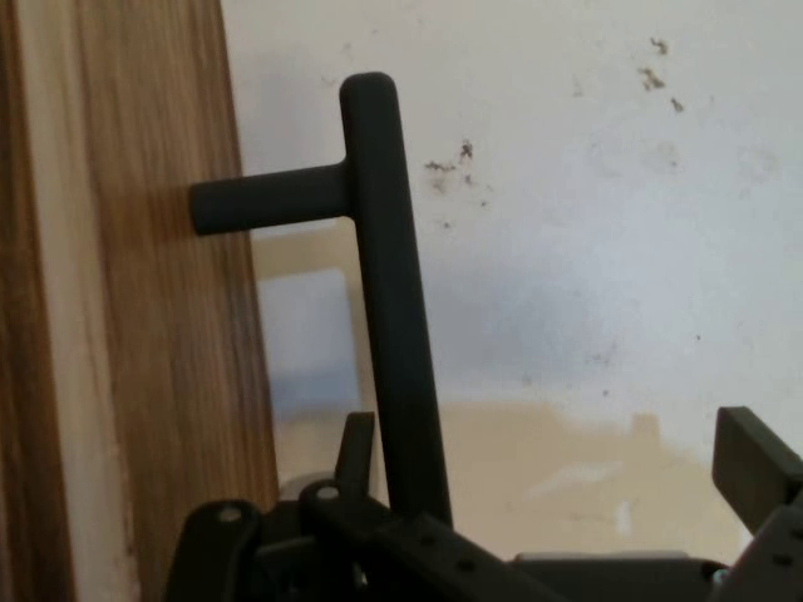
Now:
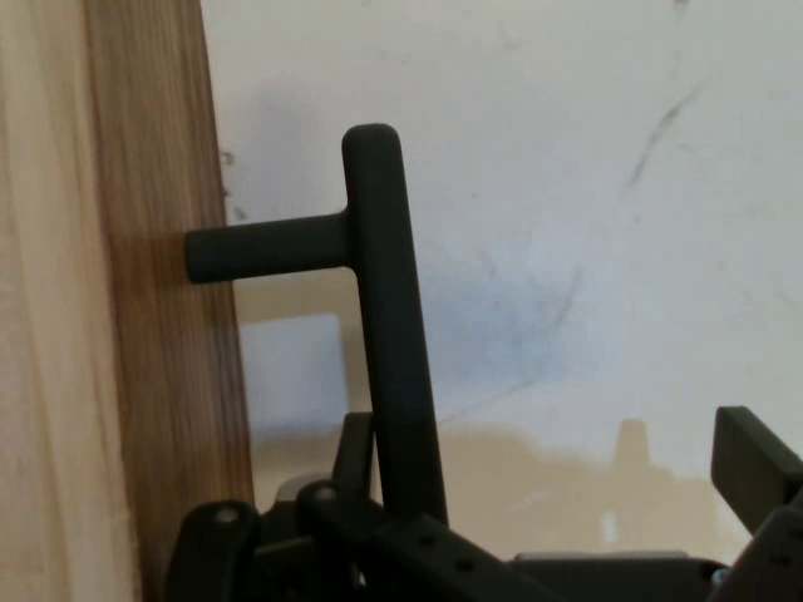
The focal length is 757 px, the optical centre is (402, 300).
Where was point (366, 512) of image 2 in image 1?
on the gripper
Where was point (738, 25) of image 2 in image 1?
out of view
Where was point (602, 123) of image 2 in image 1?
out of view
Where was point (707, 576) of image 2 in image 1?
on the gripper
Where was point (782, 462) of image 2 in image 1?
on the gripper
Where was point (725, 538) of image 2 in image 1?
out of view
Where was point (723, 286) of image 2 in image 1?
out of view
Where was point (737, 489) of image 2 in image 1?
on the gripper
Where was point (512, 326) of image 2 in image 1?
out of view
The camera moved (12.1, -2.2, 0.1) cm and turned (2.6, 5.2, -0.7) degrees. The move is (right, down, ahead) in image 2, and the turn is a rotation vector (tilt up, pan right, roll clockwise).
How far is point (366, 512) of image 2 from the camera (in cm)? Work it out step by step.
Same point in image 1: it moves with the camera, so can't triangulate
Depth ~ 12.4 cm
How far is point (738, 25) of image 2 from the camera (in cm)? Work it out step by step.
Same point in image 1: out of view, so can't triangulate
Depth ~ 25.9 cm
